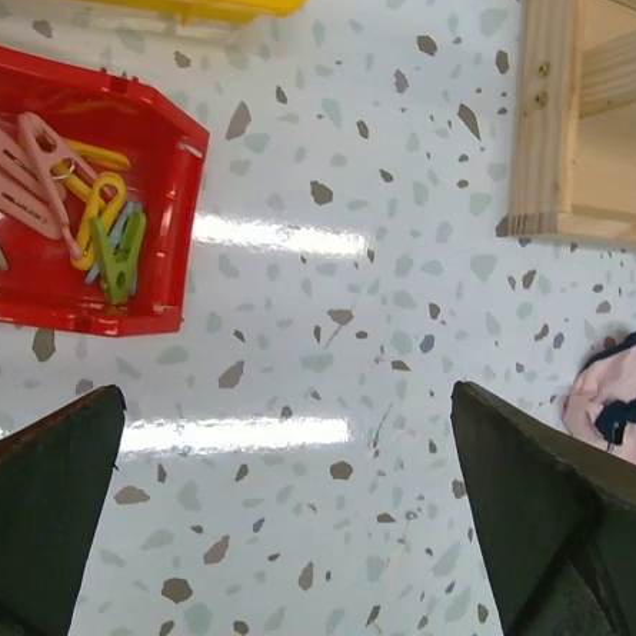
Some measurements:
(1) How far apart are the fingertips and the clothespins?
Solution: 21.5 cm
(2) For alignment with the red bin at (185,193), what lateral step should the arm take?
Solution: left by 6.6 cm
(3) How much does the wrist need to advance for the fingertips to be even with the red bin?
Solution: 17.3 cm
